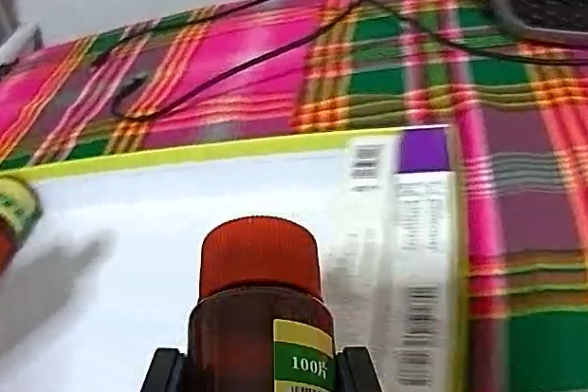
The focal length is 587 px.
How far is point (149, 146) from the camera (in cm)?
36.6
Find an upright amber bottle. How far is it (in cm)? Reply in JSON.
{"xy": [260, 368], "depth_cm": 10.4}
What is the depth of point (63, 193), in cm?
32.9
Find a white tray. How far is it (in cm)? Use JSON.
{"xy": [178, 282], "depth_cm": 26.6}
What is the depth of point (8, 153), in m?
0.437
